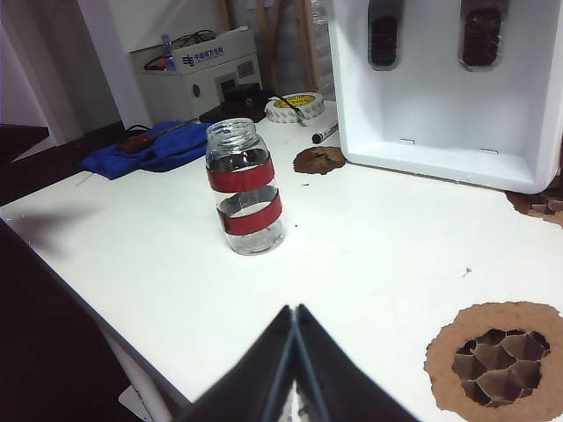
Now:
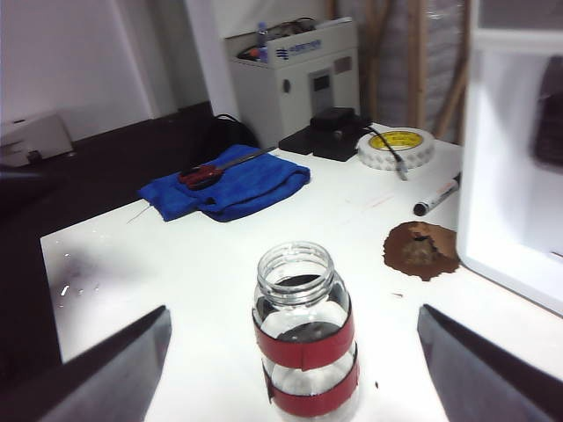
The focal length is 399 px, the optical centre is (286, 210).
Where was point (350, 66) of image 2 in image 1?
[252, 70]
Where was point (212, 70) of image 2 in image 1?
[119, 84]
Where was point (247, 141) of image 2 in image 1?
hidden
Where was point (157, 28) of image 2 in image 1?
[51, 51]
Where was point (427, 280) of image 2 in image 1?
[325, 174]
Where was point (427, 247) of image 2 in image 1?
[324, 159]
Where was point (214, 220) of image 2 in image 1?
[154, 172]
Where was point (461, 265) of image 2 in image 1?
[347, 163]
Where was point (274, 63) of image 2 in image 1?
[182, 70]
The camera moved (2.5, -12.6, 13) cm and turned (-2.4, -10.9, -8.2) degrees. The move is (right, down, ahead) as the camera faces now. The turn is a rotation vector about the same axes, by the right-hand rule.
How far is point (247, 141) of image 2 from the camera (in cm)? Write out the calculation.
Match in image 1: hidden, so can't triangulate
Depth ≈ 219.2 cm
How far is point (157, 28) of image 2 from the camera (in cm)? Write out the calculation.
Match in image 1: (51, 51)
Lens distortion: small
Corrected for the turn = (51, 51) rotated by (2.4, 10.9, 8.2) degrees = (164, 20)
Parallax in y = 20 − 28 = -8 px, too small to triangulate
Depth ≈ 328.7 cm
